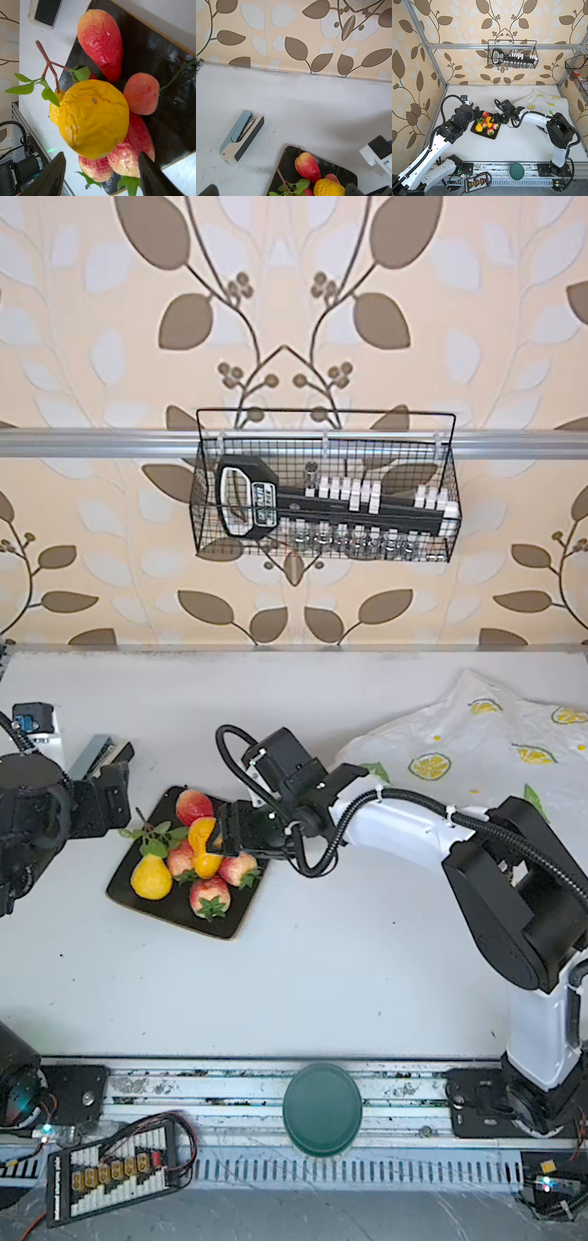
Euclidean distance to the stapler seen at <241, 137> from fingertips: 290 millimetres.
